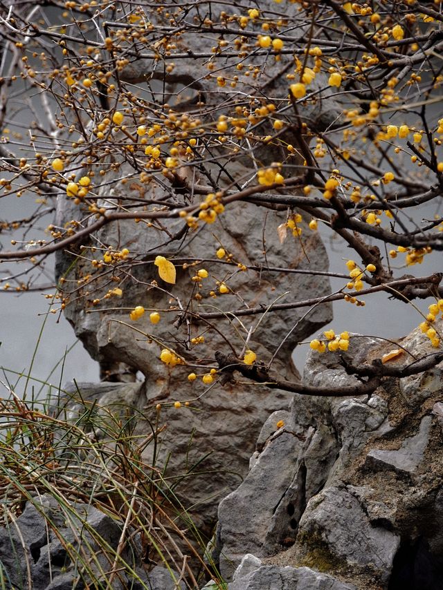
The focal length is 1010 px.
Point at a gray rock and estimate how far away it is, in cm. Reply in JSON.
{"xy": [256, 502], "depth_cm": 227.6}
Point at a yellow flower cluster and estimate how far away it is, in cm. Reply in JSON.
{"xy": [331, 342], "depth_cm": 197.0}
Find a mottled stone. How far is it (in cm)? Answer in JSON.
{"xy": [345, 535], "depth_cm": 197.6}
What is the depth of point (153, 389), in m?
2.890
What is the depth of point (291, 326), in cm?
289.9
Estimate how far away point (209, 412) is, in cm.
283.4
